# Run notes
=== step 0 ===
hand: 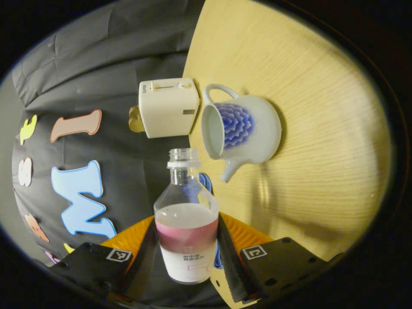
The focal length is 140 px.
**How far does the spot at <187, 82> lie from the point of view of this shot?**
0.329 metres.

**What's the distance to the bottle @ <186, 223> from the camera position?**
0.096 metres.

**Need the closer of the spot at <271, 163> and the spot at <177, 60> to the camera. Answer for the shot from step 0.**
The spot at <271, 163>.

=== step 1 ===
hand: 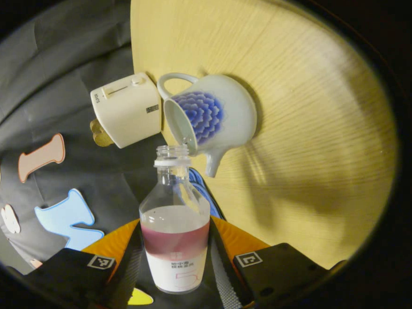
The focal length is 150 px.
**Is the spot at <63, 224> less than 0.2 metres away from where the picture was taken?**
No.

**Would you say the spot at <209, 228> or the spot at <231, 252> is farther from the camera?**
The spot at <209, 228>.

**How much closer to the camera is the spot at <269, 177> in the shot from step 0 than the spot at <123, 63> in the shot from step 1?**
0.241 metres.

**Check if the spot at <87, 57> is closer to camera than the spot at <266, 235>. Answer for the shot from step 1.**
No.

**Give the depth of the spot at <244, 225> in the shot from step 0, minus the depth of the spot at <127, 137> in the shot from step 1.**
-0.267 metres.

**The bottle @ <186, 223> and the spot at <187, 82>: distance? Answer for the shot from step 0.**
0.373 metres.

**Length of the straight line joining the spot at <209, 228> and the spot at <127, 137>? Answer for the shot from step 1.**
0.363 metres.

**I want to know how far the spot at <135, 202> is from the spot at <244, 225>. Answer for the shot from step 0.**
0.443 metres.

